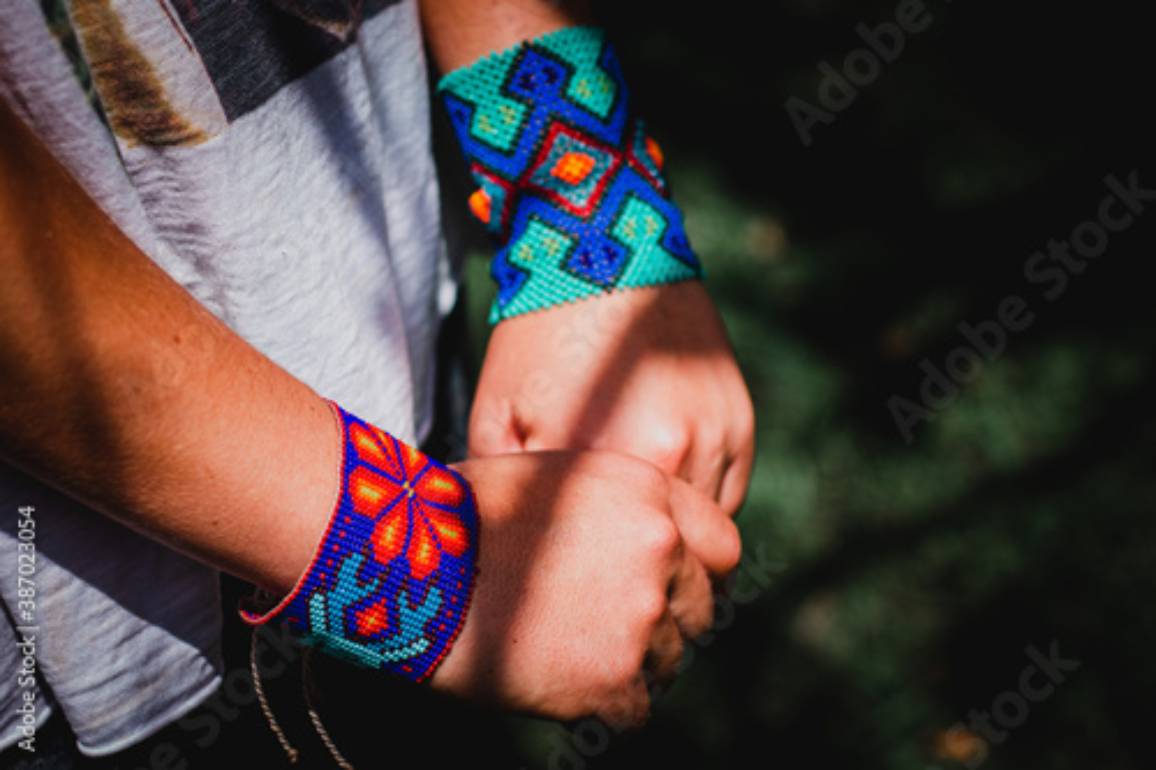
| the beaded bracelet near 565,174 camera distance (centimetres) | 36.9 |
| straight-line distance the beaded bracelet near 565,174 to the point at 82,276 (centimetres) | 16.1 |
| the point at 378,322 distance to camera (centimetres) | 35.0 |
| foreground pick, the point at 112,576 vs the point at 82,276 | point at 82,276 |
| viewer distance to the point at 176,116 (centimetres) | 28.1 |
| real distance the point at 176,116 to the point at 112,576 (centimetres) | 11.8 |
